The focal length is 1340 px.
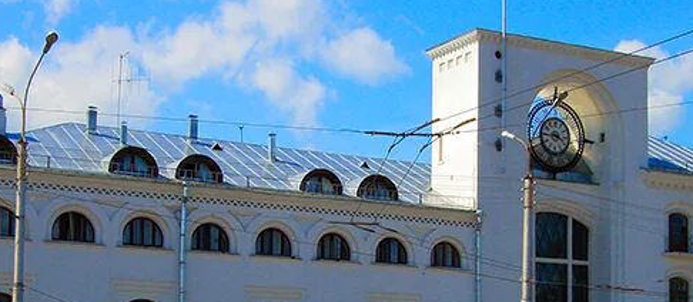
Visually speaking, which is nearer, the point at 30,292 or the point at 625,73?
the point at 30,292

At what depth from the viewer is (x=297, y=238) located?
149 feet

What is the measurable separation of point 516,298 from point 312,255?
831 cm

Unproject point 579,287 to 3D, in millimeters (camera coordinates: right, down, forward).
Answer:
(9069, 5295, 51997)

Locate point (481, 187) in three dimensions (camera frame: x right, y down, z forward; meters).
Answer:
(4.92, 1.33, 48.91)

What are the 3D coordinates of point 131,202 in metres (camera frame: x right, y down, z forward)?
(-6.86, 1.67, 42.97)

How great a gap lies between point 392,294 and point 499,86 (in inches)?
348

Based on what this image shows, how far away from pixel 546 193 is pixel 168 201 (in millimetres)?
15334

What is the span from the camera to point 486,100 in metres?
49.2

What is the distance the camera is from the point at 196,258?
43.6m

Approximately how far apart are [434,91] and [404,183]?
13.2 ft

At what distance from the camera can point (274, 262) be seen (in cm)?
4492

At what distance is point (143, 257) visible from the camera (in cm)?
4281

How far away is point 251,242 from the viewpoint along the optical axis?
44.7m

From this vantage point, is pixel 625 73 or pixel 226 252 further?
pixel 625 73

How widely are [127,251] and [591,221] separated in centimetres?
1917

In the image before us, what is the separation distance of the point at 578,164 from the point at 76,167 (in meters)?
20.3

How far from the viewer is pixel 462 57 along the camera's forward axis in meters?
50.3

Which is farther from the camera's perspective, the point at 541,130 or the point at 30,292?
the point at 541,130

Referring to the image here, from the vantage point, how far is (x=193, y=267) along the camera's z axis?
4357cm

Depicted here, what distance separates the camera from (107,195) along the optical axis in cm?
4267
